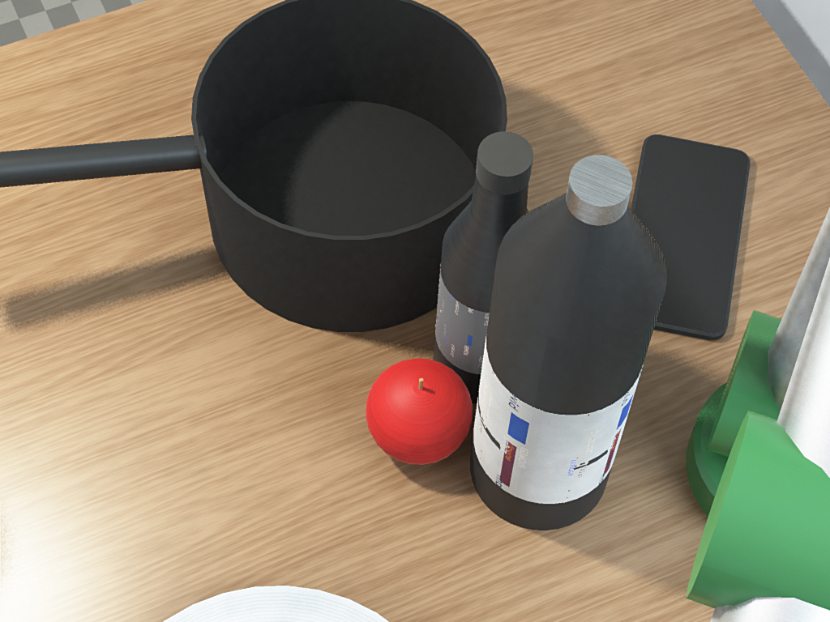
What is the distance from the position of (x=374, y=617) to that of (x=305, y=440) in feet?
0.440

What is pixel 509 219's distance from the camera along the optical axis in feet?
3.006

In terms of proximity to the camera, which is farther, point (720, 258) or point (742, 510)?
point (720, 258)

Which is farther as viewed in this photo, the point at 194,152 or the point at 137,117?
the point at 137,117

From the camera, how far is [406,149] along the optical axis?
1.170m

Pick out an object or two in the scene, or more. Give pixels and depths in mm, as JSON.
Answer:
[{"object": "pot", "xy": [323, 155], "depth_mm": 1164}]

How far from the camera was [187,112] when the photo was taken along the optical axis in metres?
1.186

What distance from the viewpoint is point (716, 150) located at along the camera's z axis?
3.846ft

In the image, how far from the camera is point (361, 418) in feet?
3.486

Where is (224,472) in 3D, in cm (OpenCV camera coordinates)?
(-12.0, 10.2, 104.0)

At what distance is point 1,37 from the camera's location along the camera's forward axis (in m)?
2.259

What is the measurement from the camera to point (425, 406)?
100.1 cm

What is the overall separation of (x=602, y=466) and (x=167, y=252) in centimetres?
34.3

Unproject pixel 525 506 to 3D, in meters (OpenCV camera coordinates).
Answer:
(0.067, 0.118, 1.000)

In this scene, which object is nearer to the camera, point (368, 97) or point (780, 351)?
point (780, 351)

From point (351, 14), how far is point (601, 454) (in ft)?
1.175

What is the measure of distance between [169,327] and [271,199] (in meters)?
0.120

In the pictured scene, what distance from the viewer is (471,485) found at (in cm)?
104.0
